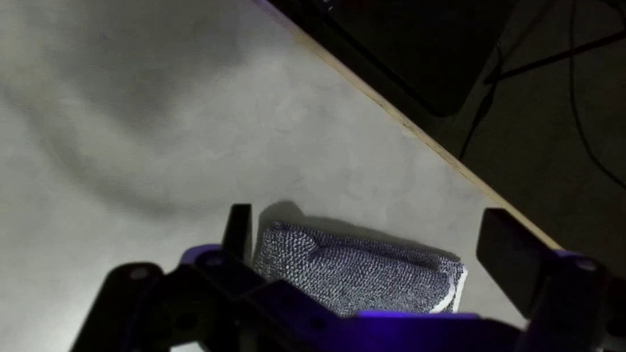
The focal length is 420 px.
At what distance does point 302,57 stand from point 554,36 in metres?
1.716

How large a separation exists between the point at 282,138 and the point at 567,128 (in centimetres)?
178.6

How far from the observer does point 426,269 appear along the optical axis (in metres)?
0.389

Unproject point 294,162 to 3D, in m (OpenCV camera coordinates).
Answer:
(-0.016, -0.012, 0.374)

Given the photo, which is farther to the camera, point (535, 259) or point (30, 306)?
point (30, 306)

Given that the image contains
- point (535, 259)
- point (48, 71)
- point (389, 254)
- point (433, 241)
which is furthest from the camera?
point (433, 241)

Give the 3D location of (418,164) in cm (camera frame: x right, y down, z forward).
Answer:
(10.5, -1.1, 42.7)

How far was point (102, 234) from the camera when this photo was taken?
312 mm

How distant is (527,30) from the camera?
1.657 m

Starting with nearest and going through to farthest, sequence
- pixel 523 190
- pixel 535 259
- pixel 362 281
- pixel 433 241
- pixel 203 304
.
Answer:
pixel 203 304 < pixel 535 259 < pixel 362 281 < pixel 433 241 < pixel 523 190

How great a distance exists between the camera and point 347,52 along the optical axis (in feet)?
1.432

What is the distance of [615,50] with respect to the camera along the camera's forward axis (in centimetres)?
187.1

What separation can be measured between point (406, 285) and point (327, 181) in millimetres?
114

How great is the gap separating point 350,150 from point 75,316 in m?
0.264

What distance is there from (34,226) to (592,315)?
0.328m

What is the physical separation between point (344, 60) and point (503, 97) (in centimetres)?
139.8

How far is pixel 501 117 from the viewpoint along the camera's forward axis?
164.4 centimetres

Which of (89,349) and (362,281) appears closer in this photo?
(89,349)

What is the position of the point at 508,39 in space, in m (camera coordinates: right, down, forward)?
(0.736, -0.516, 1.622)

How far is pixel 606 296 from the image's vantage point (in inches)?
4.06

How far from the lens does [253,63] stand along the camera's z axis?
0.354m

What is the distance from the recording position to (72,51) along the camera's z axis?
0.299 meters

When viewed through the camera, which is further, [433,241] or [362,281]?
[433,241]
